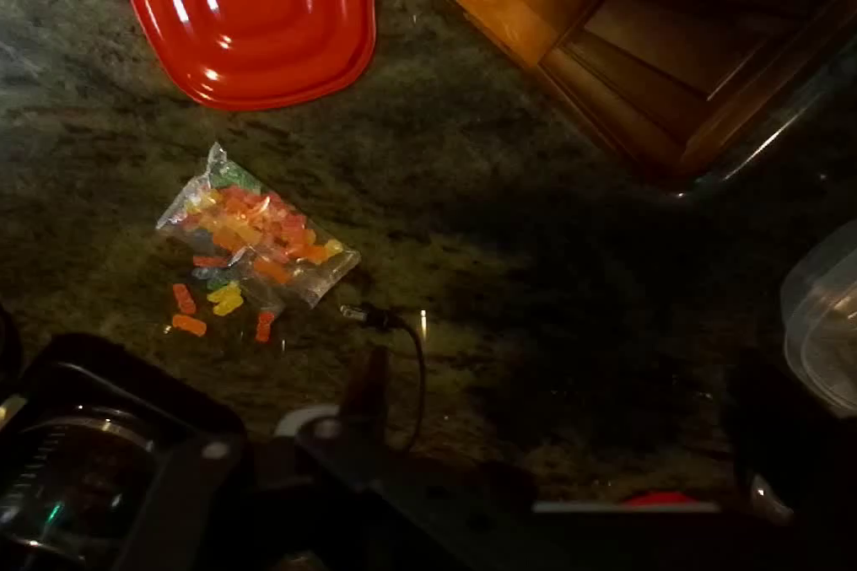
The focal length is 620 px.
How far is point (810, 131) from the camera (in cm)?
46.0
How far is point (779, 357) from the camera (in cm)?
57.0
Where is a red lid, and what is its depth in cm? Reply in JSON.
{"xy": [255, 53], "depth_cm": 42.5}
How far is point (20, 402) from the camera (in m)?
0.491
